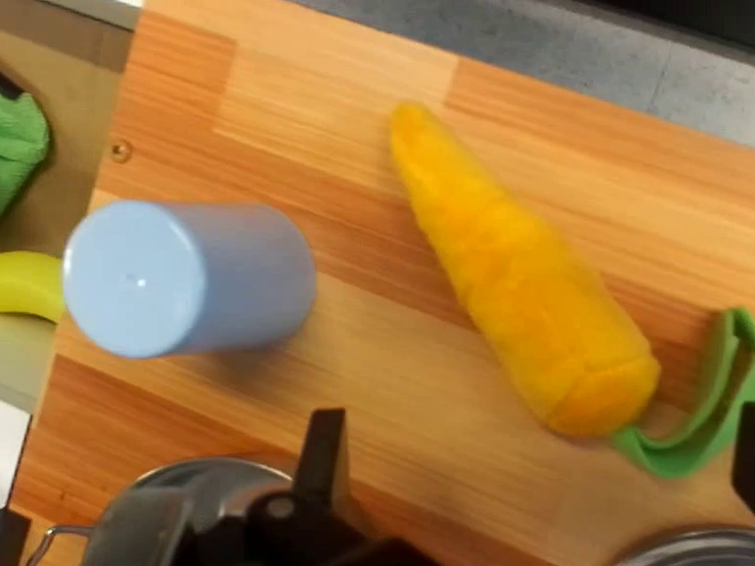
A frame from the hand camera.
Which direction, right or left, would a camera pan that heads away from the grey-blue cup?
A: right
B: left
A
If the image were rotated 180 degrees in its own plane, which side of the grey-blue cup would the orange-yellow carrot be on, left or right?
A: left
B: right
A
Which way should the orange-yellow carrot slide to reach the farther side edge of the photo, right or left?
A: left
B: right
A
